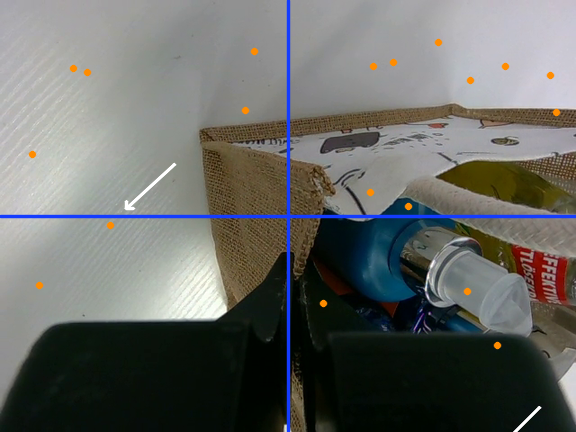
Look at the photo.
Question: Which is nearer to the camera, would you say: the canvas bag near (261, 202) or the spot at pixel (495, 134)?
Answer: The canvas bag near (261, 202).

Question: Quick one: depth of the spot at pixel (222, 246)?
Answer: About 8.8 inches.

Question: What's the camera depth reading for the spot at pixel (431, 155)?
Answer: About 5.0 inches.

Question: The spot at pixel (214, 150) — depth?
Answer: About 8.4 inches.

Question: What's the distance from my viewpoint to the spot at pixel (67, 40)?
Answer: About 7.6 inches.

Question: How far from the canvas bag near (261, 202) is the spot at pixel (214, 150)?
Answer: About 3.2 inches.

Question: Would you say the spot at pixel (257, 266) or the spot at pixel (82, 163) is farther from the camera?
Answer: The spot at pixel (82, 163).

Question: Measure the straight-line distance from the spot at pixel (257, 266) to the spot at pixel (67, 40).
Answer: About 6.5 inches.

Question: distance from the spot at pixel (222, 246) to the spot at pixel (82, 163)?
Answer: About 3.9 inches.

